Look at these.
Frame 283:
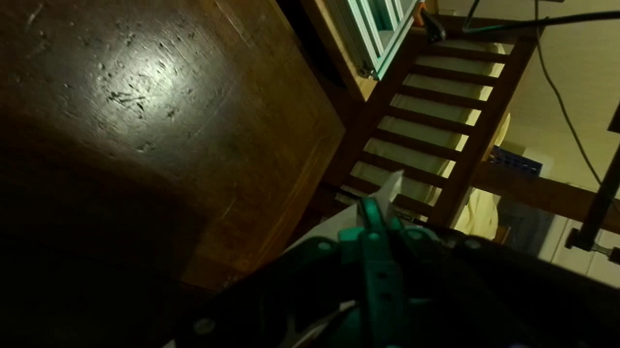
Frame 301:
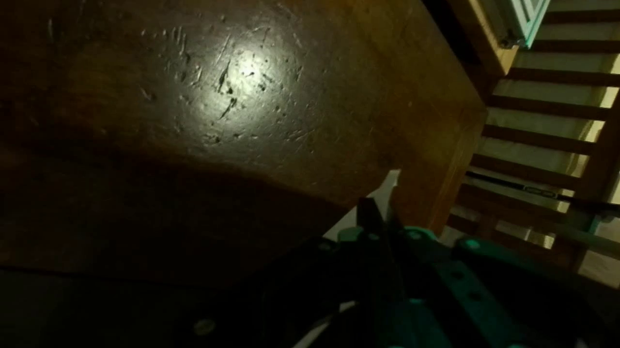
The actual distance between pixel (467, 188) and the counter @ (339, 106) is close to 0.84 metres.
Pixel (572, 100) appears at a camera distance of 0.98 metres.
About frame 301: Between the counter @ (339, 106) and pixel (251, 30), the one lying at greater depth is the counter @ (339, 106).
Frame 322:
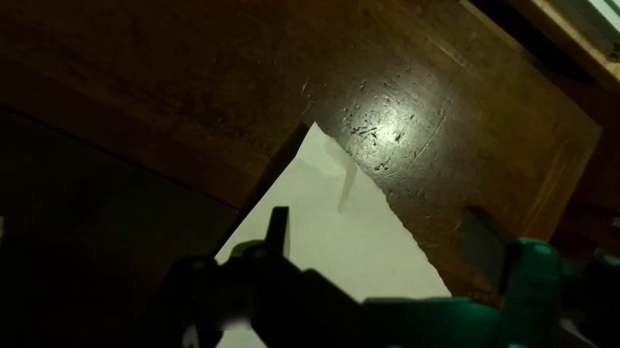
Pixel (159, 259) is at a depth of 0.35 metres.
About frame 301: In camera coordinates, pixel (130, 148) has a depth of 0.20 metres.
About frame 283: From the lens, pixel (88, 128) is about 0.29 metres away.
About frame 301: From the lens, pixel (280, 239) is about 0.31 metres away.
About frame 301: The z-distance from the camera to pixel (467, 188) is 1.04 metres.
